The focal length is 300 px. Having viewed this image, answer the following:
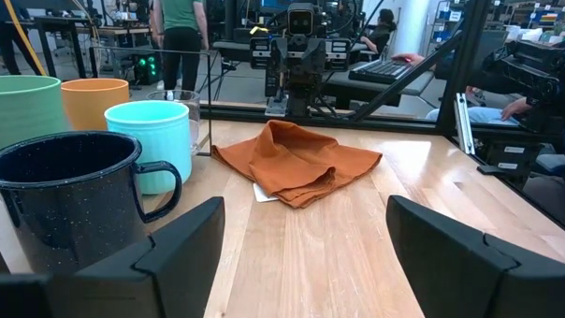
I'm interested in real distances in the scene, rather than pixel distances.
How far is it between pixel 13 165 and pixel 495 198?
0.599 meters

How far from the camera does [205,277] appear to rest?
0.086m

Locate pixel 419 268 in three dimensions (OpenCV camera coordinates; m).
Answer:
(0.039, 0.032, 0.087)

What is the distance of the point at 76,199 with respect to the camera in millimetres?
198

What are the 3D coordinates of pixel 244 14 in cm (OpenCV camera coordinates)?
(-15.2, -57.8, 120.6)

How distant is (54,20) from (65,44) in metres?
0.351

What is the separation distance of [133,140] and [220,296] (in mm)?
161

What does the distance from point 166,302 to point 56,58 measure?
194.86 inches

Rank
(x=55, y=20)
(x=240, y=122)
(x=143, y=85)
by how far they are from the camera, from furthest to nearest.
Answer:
1. (x=143, y=85)
2. (x=55, y=20)
3. (x=240, y=122)

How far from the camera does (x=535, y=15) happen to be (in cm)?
426.1

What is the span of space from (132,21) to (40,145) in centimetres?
489.6

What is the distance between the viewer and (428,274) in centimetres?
8.3

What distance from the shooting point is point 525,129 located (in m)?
0.765

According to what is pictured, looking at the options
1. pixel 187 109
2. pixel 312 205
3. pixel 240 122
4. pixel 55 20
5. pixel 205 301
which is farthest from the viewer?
pixel 55 20

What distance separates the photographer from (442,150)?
2.162 ft

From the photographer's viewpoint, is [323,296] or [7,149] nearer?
[7,149]

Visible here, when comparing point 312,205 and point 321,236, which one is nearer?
point 321,236

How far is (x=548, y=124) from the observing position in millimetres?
726

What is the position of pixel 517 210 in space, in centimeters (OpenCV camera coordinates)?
(34.8, 7.7, 44.6)

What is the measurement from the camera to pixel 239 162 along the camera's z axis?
0.523 metres

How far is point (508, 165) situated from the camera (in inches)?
30.00

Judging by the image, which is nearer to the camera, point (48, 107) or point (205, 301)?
point (205, 301)

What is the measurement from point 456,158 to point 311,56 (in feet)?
1.205
